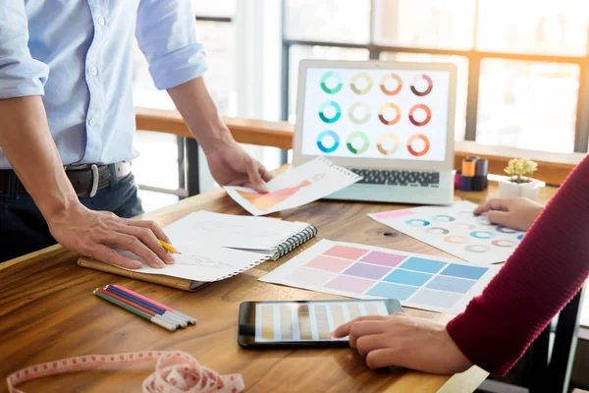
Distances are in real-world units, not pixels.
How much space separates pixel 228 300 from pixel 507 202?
27.5 inches

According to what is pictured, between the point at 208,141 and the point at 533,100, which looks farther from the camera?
the point at 533,100

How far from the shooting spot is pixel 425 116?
5.97ft

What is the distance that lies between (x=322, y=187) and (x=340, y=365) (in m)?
0.77

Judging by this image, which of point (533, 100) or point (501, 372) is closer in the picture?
point (501, 372)

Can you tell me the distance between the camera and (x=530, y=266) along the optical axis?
3.06ft

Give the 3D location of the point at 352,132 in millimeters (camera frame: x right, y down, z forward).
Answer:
(141, -156, 1852)

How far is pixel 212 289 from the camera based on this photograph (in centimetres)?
123

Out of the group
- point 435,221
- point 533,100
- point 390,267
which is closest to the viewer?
point 390,267

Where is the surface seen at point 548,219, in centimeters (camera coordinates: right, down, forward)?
(31, 3, 94)

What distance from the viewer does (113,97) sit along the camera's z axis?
1.64 meters

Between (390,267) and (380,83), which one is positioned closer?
(390,267)

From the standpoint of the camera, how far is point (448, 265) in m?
1.35

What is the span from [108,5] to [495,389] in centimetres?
143

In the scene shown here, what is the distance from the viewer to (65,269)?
1.30m

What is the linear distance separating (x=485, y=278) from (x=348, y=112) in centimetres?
69

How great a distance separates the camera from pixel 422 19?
4629 mm

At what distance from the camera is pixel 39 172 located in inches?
51.1

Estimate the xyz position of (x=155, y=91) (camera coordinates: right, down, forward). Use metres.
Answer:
(-1.01, -0.76, 5.56)

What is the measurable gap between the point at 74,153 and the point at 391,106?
747 mm

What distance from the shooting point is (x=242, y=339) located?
41.1 inches

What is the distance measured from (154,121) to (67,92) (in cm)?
99

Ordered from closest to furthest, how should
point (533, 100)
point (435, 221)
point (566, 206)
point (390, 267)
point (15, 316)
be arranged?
point (566, 206), point (15, 316), point (390, 267), point (435, 221), point (533, 100)
